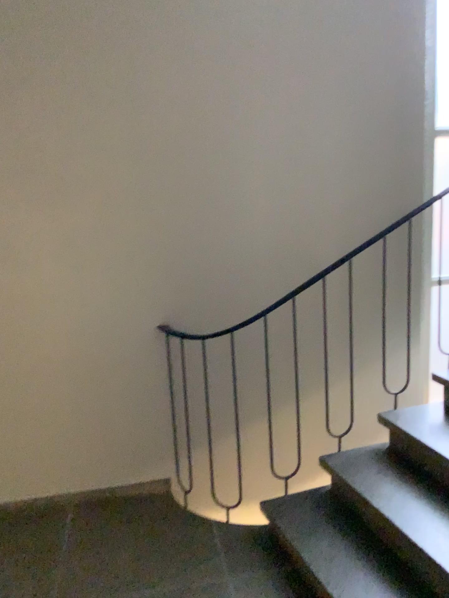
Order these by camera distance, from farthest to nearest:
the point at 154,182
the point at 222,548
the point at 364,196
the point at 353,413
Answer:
the point at 353,413 → the point at 364,196 → the point at 154,182 → the point at 222,548

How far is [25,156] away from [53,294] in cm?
64

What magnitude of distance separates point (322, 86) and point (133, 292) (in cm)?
139

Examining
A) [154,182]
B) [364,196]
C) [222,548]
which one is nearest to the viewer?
[222,548]

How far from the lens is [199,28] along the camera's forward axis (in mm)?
2307

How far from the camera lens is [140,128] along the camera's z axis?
2.32 metres

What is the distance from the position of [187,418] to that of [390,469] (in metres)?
1.02

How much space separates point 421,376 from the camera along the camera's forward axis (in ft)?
8.18

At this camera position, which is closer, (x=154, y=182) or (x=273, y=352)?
(x=154, y=182)

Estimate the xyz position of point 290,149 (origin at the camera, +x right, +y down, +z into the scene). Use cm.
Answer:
(33, -72, 248)

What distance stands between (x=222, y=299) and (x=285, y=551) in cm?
118

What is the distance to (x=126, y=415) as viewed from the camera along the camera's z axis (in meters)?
2.54

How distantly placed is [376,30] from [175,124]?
3.69 feet

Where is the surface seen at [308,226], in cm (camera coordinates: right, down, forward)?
(44, -34, 257)

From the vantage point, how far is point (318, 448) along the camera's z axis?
2793 millimetres

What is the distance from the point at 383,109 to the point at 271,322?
4.07 ft

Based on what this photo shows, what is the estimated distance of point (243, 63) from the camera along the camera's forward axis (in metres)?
2.37

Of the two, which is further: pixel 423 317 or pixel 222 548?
pixel 423 317

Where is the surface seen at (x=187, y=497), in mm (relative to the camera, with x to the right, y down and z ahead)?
(-194, 1093, 2631)

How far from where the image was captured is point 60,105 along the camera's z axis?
2.24m

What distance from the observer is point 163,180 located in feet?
7.82

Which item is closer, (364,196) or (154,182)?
(154,182)

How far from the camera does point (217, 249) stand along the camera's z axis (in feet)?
8.17
